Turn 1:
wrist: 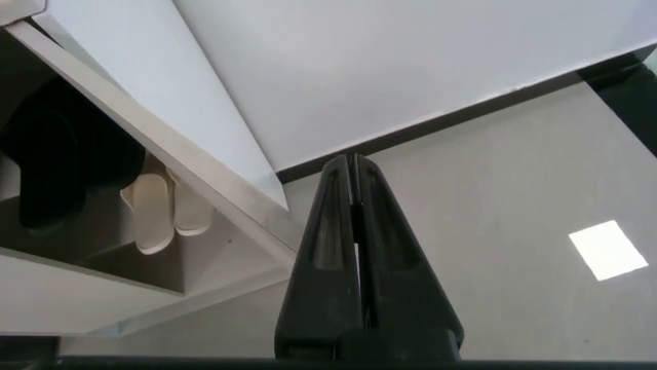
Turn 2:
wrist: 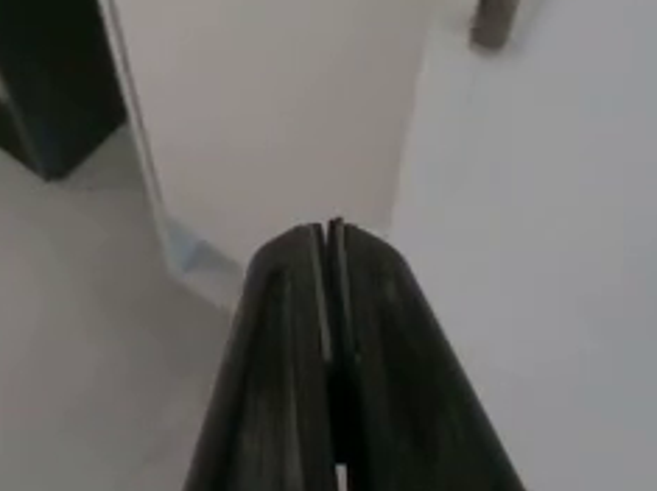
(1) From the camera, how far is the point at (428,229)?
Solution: Close to 56.3 cm.
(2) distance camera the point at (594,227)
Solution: Looks like 47.5 cm.
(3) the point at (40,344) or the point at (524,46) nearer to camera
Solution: It's the point at (524,46).
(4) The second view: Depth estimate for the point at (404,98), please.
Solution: 48.7 cm.
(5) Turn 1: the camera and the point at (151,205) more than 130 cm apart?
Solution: no
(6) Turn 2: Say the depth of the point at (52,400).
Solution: The depth is 103.6 cm.
